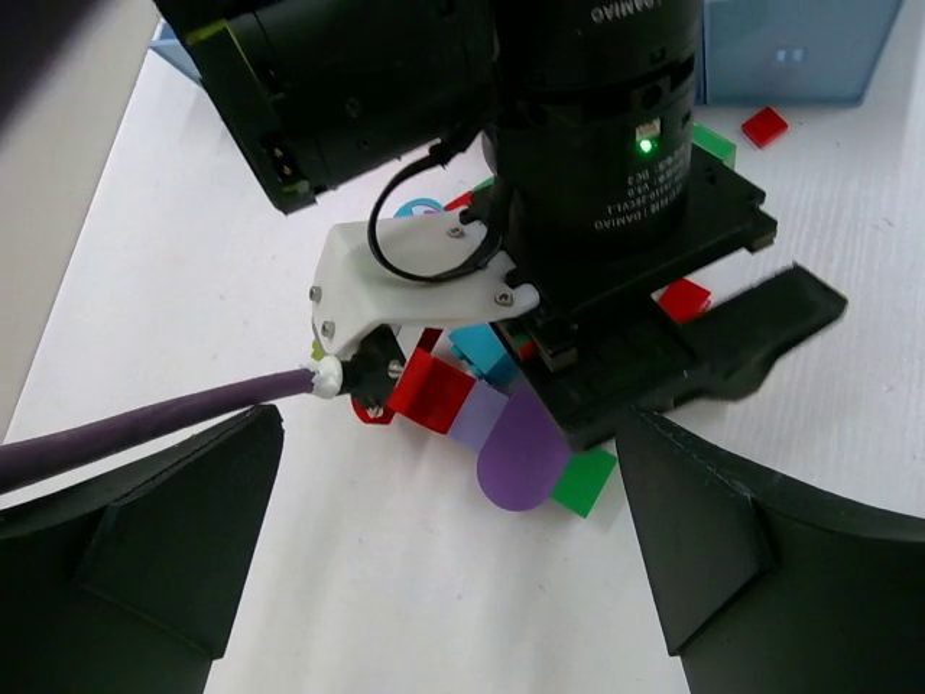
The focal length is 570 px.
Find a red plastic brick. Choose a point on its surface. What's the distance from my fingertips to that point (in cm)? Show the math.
Where the fingertips would meet: at (444, 417), depth ~ 14.9 cm
Red plastic brick: at (766, 126), depth ~ 29.1 cm
Ahead = object depth - fingertip depth = 29.1 - 14.9 = 14.2 cm
Right of the fingertips ~ 16.2 cm
Down from the fingertips ~ -13.5 cm
Distance = sqrt(ahead**2 + right**2 + down**2) = sqrt(14.2**2 + 16.2**2 + (-13.5)**2) = 25.4 cm
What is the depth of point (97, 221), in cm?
49.9
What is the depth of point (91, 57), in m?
0.49
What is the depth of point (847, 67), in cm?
25.9
